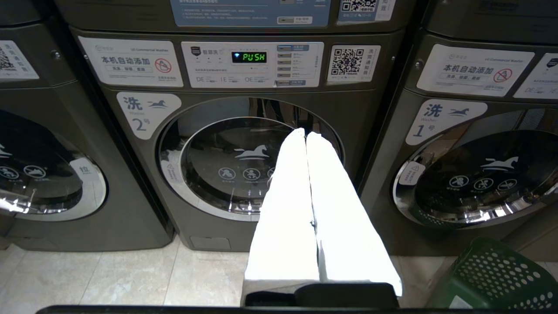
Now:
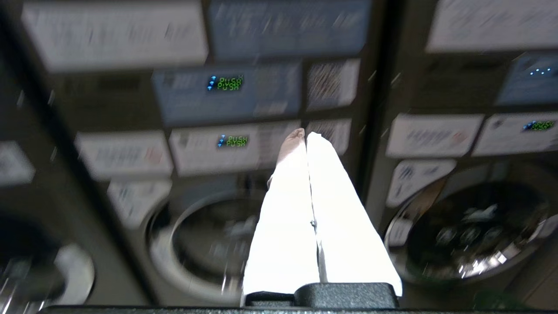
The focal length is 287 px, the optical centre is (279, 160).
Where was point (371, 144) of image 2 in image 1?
[399, 75]
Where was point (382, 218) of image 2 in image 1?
[396, 158]
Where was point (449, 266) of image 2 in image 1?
[455, 212]
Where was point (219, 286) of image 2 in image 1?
[225, 208]
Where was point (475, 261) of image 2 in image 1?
[481, 211]
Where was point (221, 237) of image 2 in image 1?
[229, 162]
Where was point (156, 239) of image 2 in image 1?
[165, 158]
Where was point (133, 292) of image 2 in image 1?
[145, 203]
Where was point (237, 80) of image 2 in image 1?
out of view
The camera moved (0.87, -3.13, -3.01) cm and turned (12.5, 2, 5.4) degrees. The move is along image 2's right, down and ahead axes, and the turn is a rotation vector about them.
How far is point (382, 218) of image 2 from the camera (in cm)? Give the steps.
In image 1: (396, 158)
Lens distortion: small
With the camera's turn undone = (396, 158) rotated by (-12.5, -2, -5.4) degrees = (389, 210)
Shift in y = 210 - 218 = -8 px, too small to triangulate
Depth ≈ 82.9 cm
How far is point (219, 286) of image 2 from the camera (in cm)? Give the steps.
In image 1: (225, 208)
Lens distortion: small
With the camera's turn undone = (225, 208) rotated by (-12.5, -2, -5.4) degrees = (219, 282)
Shift in y = 282 - 286 = -4 px, too small to triangulate
Depth ≈ 94.1 cm
